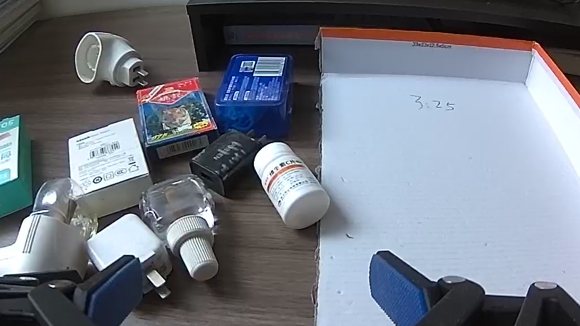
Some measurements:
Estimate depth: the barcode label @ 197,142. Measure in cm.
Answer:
33
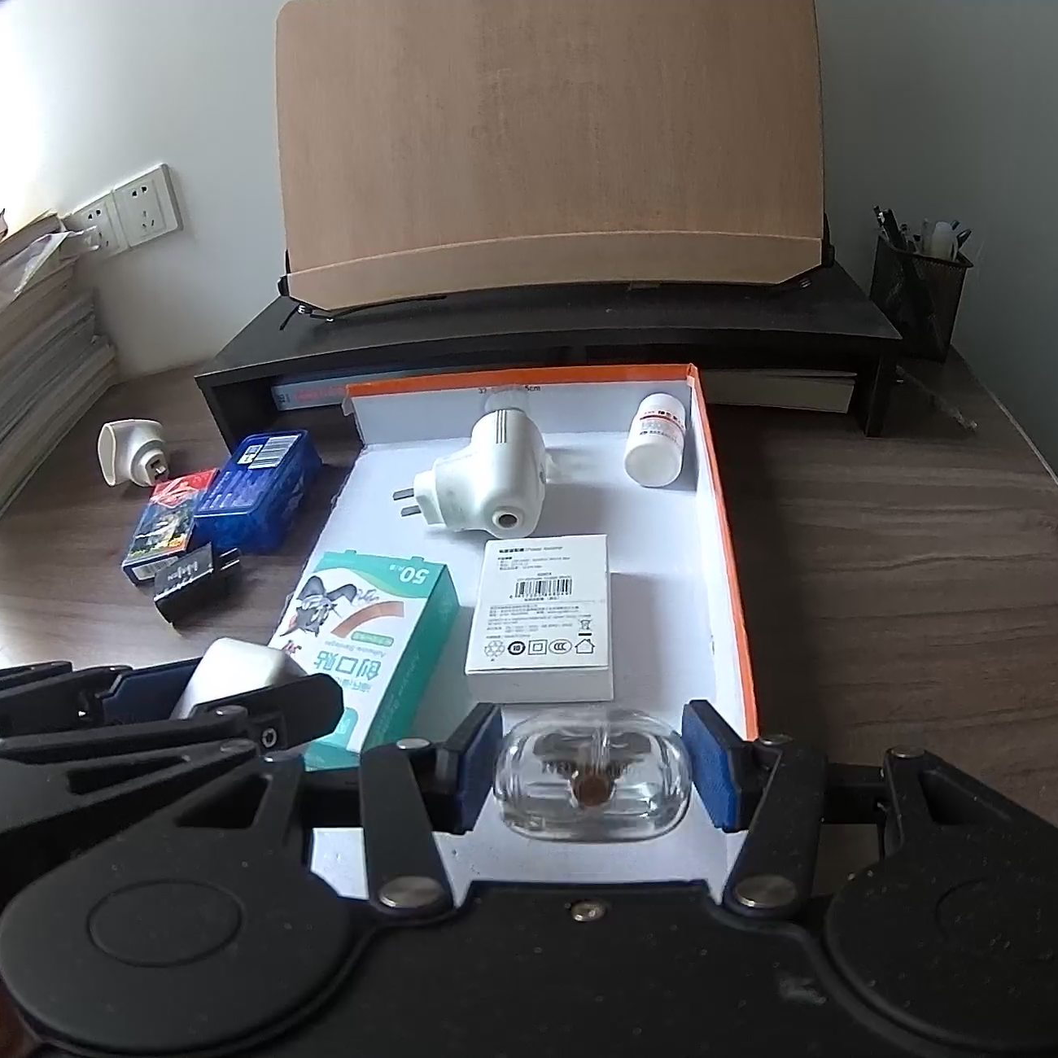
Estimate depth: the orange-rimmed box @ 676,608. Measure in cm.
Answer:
29
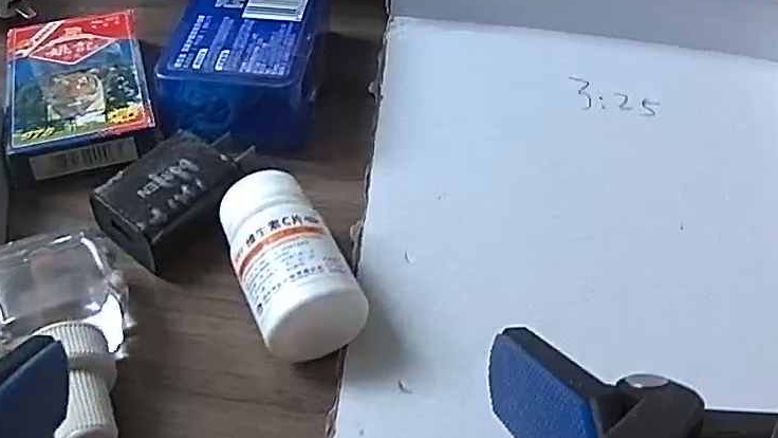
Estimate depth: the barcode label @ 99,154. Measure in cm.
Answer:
30
